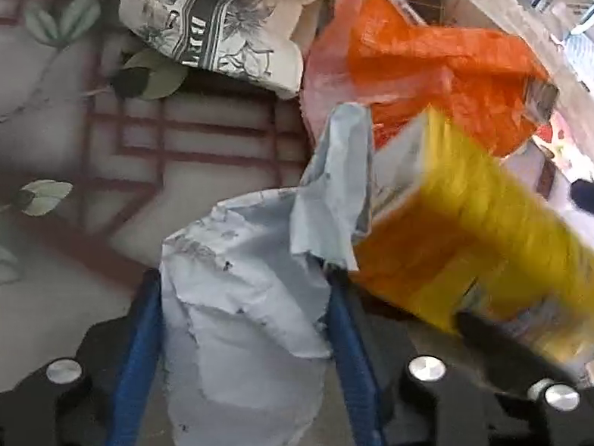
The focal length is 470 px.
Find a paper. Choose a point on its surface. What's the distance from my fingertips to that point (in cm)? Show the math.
Where the fingertips would meet: at (246, 285), depth ≈ 13.1 cm
Paper: at (244, 285), depth ≈ 10.3 cm
Ahead = object depth − fingertip depth = 10.3 − 13.1 = -2.8 cm
Right of the fingertips ≈ -0.1 cm
Down from the fingertips ≈ -0.8 cm
Total distance = √(ahead² + right² + down²) = √((-2.8)² + (-0.1)² + (-0.8)²) = 2.9 cm
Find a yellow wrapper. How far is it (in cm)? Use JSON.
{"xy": [459, 237], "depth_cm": 13.2}
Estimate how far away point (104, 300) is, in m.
0.150
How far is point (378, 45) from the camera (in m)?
0.175
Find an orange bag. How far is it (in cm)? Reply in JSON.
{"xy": [374, 56], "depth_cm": 17.6}
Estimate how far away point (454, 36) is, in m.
0.174
